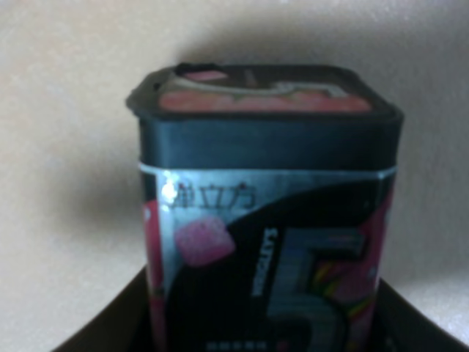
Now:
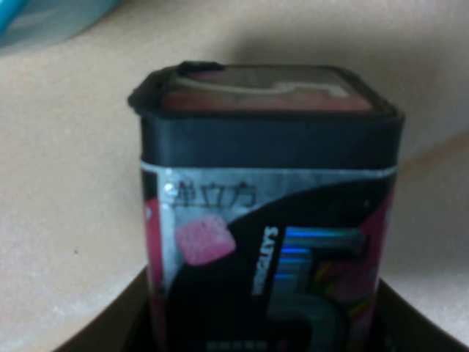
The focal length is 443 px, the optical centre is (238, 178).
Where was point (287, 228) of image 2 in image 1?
moved
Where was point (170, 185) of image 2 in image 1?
moved
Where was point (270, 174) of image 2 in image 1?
moved
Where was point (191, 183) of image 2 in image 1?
moved
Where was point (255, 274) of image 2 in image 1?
moved
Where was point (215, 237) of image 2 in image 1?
moved
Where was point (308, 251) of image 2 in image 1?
moved
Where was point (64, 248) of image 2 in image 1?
out of view
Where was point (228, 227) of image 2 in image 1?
moved
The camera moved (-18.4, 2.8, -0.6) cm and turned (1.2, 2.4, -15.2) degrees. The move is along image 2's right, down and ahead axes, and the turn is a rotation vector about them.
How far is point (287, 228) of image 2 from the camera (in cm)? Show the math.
Match in image 1: it moved, so can't triangulate
Depth by eye ≈ 7.1 cm
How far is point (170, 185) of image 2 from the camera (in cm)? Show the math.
Match in image 1: it moved, so can't triangulate
Depth by eye ≈ 6.8 cm
